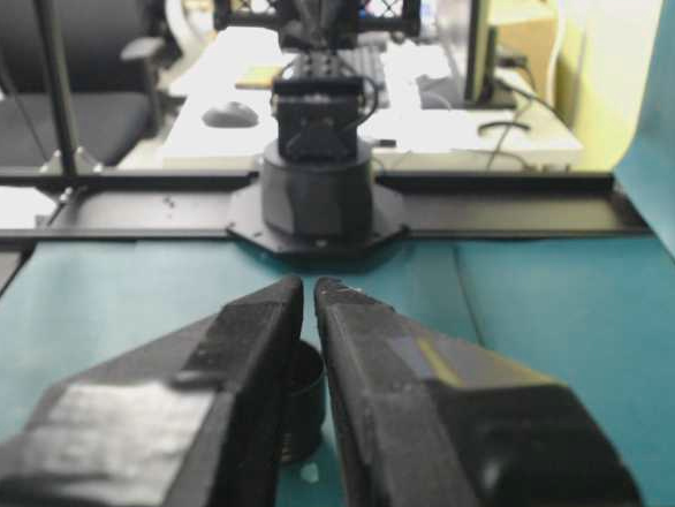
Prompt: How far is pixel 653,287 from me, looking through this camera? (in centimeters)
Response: 73.5 centimeters

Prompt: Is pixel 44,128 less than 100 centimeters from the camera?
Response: no

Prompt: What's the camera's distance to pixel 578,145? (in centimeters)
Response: 115.6 centimeters

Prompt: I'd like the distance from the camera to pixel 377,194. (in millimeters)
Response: 893 millimeters

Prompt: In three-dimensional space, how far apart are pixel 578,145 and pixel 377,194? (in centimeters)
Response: 43.9 centimeters

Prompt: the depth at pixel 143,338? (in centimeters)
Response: 63.9 centimeters

